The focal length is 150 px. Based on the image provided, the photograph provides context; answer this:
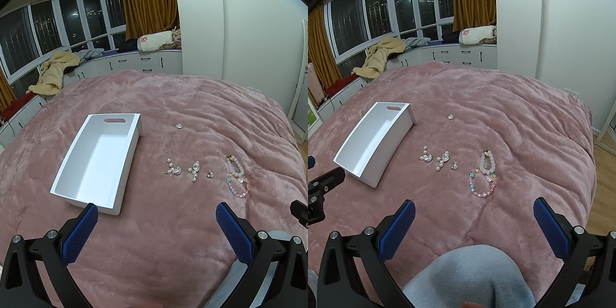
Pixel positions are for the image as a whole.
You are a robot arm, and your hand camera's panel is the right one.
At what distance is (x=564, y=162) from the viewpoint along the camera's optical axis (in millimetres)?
310

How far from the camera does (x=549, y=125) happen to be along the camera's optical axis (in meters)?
0.418

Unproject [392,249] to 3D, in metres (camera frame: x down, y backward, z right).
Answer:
(0.059, -0.069, -0.046)

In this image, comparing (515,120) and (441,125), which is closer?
(515,120)

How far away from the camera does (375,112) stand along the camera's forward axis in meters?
0.492

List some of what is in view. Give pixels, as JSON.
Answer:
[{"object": "white bead bracelet", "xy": [488, 162]}, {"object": "pastel bead bracelet", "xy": [482, 185]}, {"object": "small clear stone", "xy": [450, 117]}]

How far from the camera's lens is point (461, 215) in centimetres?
29.9

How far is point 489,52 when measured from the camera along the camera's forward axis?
54.32 inches

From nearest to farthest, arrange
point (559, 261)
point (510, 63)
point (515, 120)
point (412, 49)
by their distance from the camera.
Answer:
point (559, 261) < point (515, 120) < point (510, 63) < point (412, 49)

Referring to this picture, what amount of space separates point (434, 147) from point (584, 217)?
1.489ft

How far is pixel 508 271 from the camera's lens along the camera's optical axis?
0.466 ft

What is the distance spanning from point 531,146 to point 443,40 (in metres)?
2.125

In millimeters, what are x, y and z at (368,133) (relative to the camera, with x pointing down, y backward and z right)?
(-80, -483, -370)

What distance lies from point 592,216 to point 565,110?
975 mm

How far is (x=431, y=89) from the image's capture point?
681 millimetres

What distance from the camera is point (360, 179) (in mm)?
336

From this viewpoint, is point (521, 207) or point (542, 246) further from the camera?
point (521, 207)

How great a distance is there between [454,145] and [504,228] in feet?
0.897
